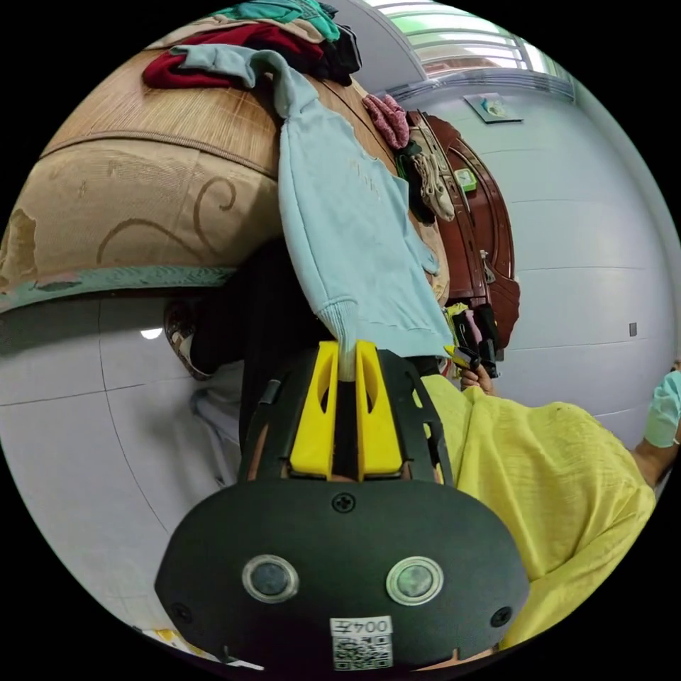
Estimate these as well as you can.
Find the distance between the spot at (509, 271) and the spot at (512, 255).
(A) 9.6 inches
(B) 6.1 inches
B
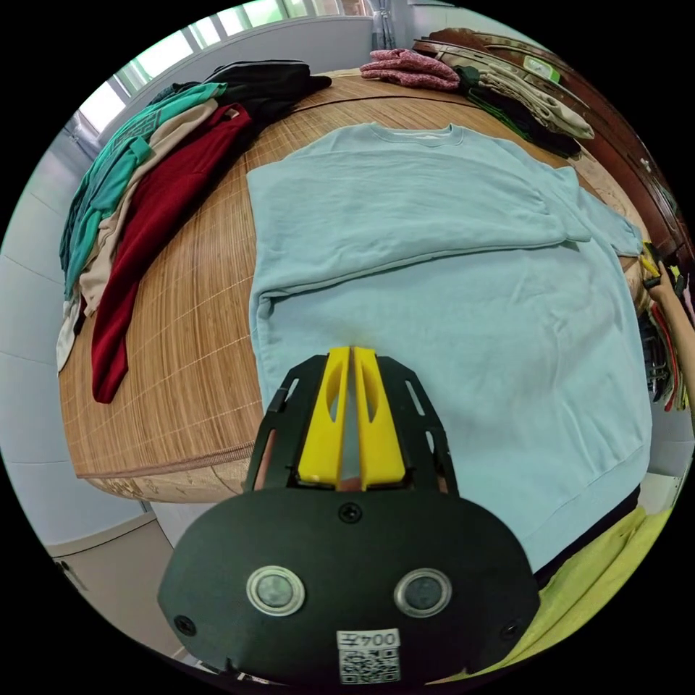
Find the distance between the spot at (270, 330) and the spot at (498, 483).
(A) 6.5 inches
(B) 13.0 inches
B
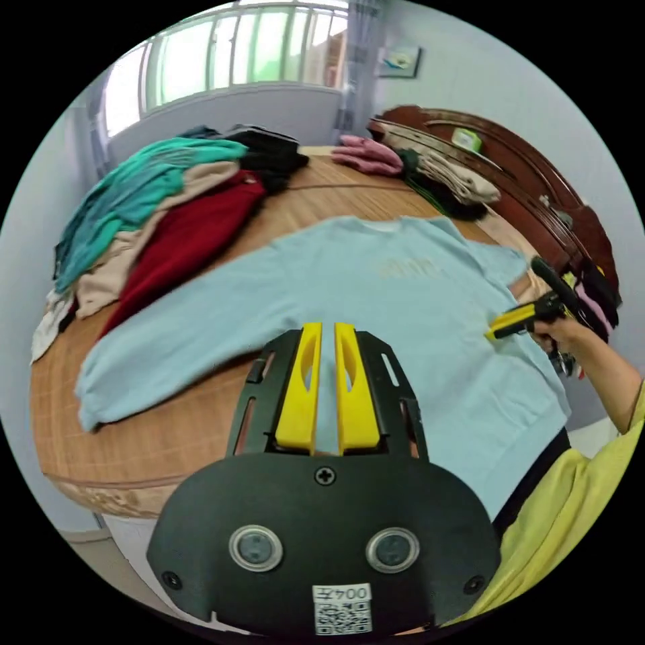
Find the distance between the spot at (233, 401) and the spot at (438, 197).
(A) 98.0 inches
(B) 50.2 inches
B
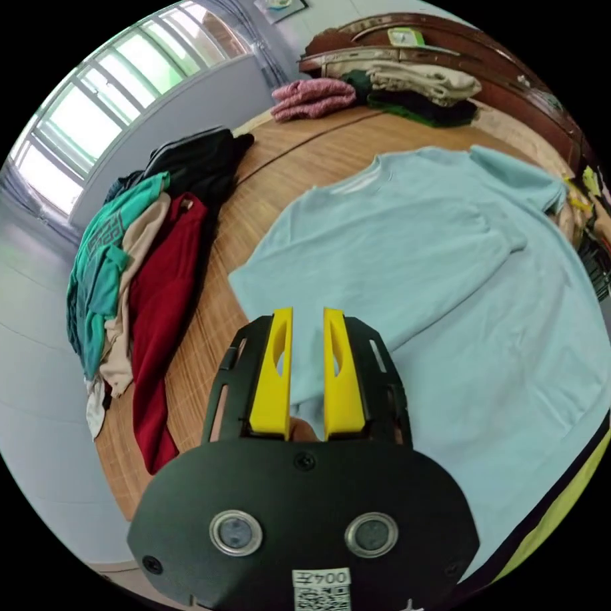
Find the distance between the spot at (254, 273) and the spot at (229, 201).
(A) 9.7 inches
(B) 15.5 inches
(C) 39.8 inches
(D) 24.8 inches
B
